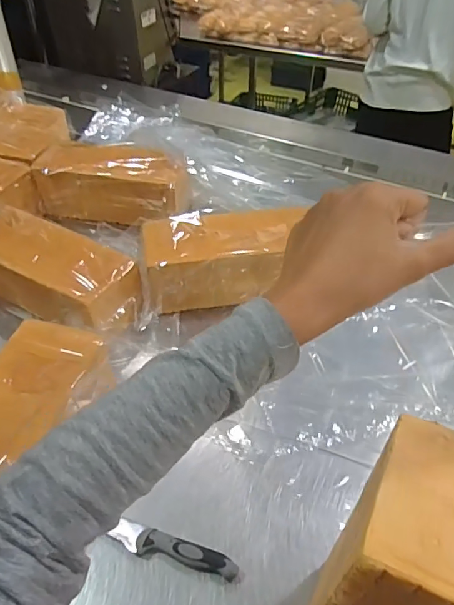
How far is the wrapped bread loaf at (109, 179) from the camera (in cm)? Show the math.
Opposite edges: (34, 180), (187, 187)
Real size ≈ 37.2 cm
Size in the image = sqrt((187 - 34)^2 + (187 - 180)^2) = 153 px
Focal length ≈ 450 px
Depth = focal length * real size / size in the image = 450 * 37.2 / 153 = 109.4 cm
